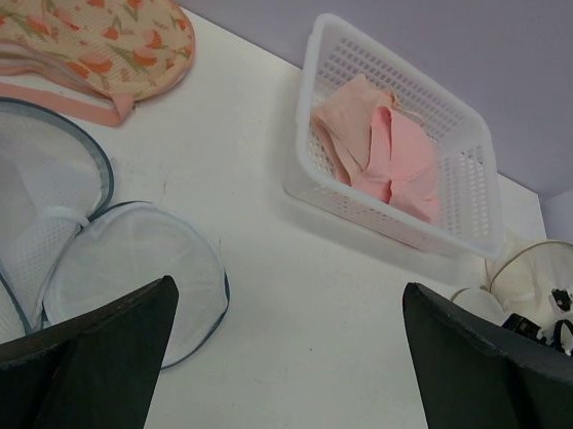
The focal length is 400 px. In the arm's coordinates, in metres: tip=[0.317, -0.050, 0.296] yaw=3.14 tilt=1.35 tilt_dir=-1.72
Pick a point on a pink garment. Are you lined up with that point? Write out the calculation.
Pink garment: pixel (341, 121)
Where the gripper would land if lowered vertically: (134, 366)
Offset right in the picture ≈ 0.195 m
Offset up in the picture ≈ 0.327 m
Picture right, in the arm's axes = (cos(yaw), sin(yaw)) = (cos(3.14), sin(3.14)) = (-1.000, 0.002)
Picture up, in the arm's axes = (-sin(yaw), cos(yaw)) = (-0.002, -1.000)
Move = offset right × picture right + offset up × picture up = 0.195 × (-1.000, 0.002) + 0.327 × (-0.002, -1.000) = (-0.196, -0.327) m
Goal = tip + move = (0.317, -0.050) + (-0.196, -0.327) = (0.121, -0.377) m
Length of the move = √((-0.196)² + (-0.327)²) = 0.381 m
Lined up (within 0.02 m)? 0.381 ≥ 0.02, so no
